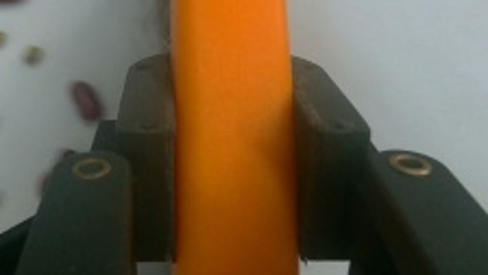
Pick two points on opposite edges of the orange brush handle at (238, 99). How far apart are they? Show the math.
Physical size ≈ 1.9 cm
Opposite edges: (177, 100), (291, 99)
Apparent size = √((291 - 177)² + (100 - 99)²) = 114 px
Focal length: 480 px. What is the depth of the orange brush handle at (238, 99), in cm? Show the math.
Distance from the camera = focal length · physical size / apparent size = 480 · 1.9 / 114 = 8.0 cm
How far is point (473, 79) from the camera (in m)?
0.201
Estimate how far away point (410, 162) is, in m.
0.072
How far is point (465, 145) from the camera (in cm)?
19.0
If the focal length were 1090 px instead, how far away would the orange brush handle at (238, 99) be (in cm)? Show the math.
Distance from the camera = focal length · physical size / apparent size = 1090 · 1.9 / 114 = 18.2 cm
